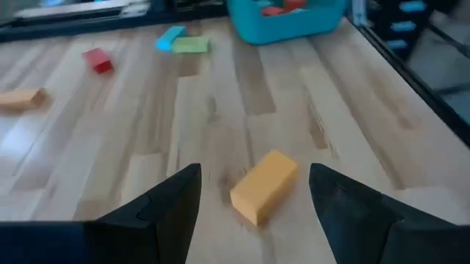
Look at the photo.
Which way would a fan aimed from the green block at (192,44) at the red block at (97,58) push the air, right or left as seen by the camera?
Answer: left
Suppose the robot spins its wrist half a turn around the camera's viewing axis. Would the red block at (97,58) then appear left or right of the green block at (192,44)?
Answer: right
